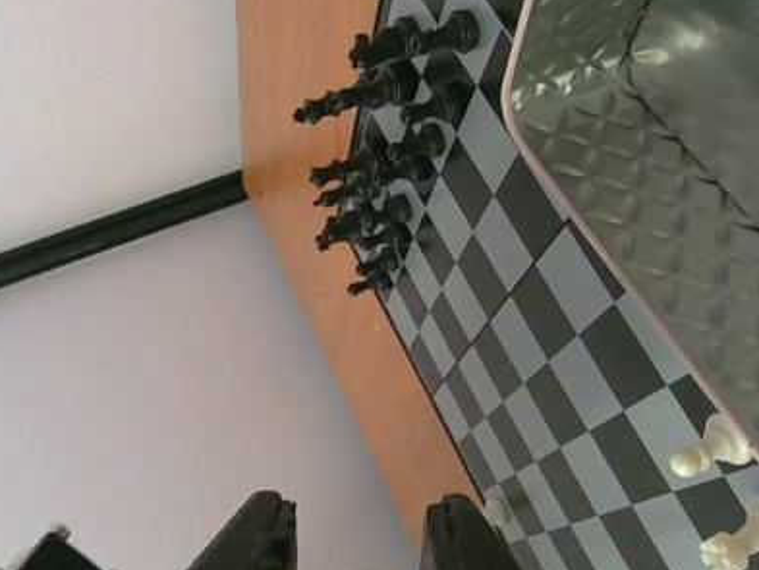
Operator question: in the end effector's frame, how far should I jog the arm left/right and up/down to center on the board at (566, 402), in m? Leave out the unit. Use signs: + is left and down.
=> [-0.081, 0.120]
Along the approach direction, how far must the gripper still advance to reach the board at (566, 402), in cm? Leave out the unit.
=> 17.9
